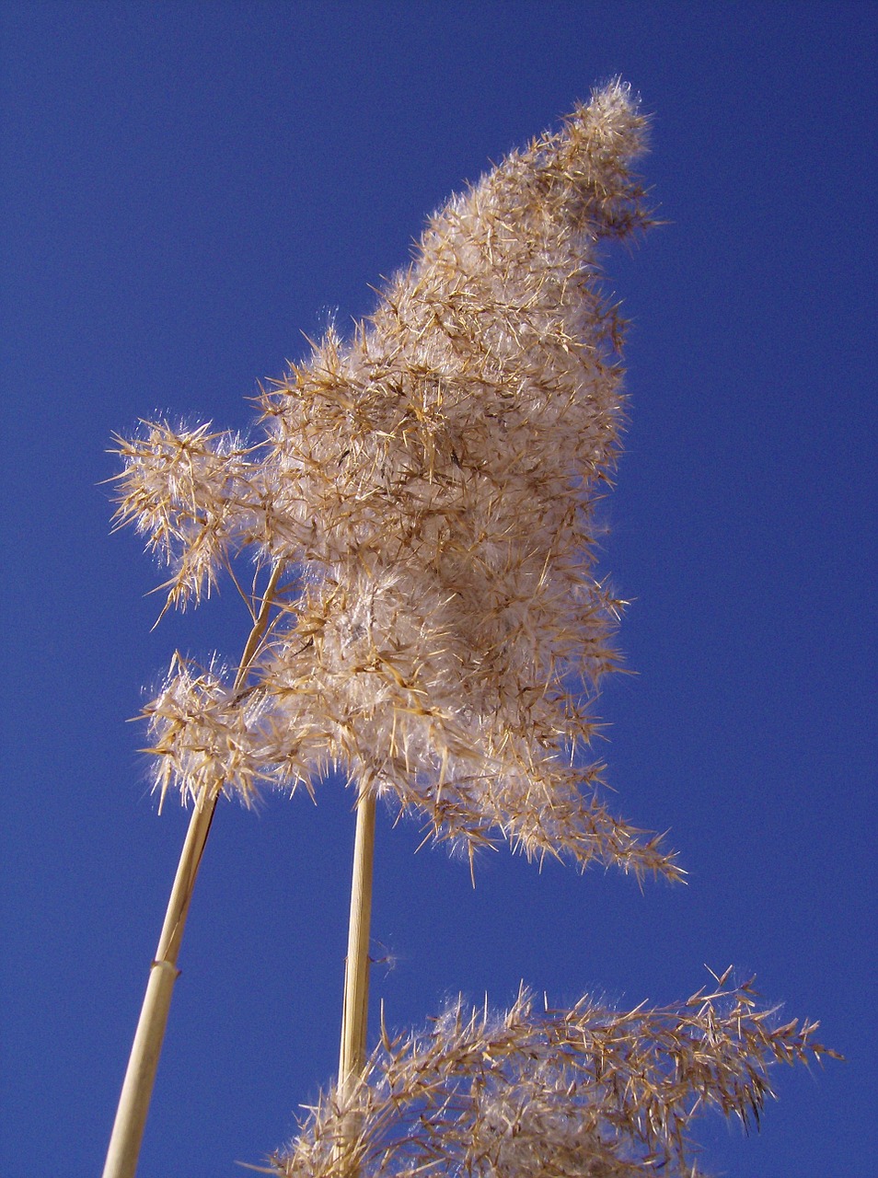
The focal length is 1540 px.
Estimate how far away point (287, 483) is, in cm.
47.4
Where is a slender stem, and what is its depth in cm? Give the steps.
Pixel: (356, 964)
Edges: (349, 1176), (366, 794)
Size in pixels = √((366 - 349)² + (1176 - 794)²) = 382 px
Real size ≈ 11.2 cm
Distance = focal length · real size / size in pixels = 1540 · 11.2 / 382 = 45.2 cm
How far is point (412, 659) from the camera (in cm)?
42.0
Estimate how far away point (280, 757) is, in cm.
42.0
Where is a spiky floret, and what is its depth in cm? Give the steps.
Pixel: (432, 520)
Edges: (361, 785), (602, 89)
Size in pixels = √((602 - 361)² + (785 - 89)²) = 737 px
Real size ≈ 22.6 cm
Distance = focal length · real size / size in pixels = 1540 · 22.6 / 737 = 47.2 cm
